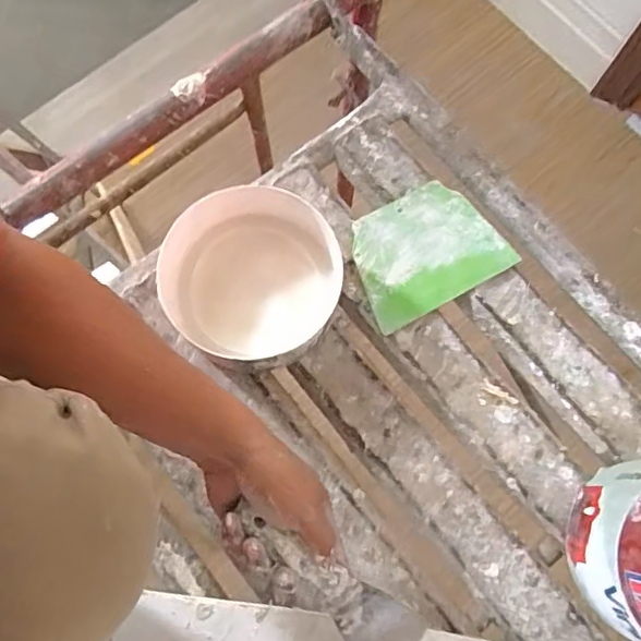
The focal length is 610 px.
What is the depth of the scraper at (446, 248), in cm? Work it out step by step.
Opposite edges: (379, 330), (518, 253)
True span ≈ 17.5 cm
Span in the image = sqrt((518 - 379)^2 + (330 - 253)^2) = 159 px
Distance = focal length * true span / span in the image = 610 * 17.5 / 159 = 67.1 cm
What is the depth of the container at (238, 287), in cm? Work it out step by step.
Opposite edges: (156, 276), (343, 276)
True span ≈ 19.4 cm
Span in the image = 343 - 156 = 187 px
Distance = focal length * true span / span in the image = 610 * 19.4 / 187 = 63.3 cm
